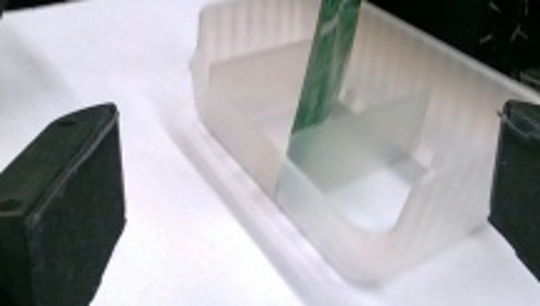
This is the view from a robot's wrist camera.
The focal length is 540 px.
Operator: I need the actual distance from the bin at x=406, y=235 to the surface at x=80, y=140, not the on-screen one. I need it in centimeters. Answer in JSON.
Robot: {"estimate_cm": 24.2}
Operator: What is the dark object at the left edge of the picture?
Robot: A black gripper finger
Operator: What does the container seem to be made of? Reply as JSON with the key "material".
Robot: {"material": "plastic"}
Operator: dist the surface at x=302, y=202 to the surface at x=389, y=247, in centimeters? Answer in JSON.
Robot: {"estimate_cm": 6.2}
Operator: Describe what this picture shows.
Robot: A translucent, ribbed container with a green strip standing in it sits on a white surface, between two black gripper fingers.
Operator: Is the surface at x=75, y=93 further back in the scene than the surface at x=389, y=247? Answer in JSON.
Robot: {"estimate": true}
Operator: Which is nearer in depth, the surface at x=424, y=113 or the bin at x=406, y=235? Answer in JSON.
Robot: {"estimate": "bin at x=406, y=235"}
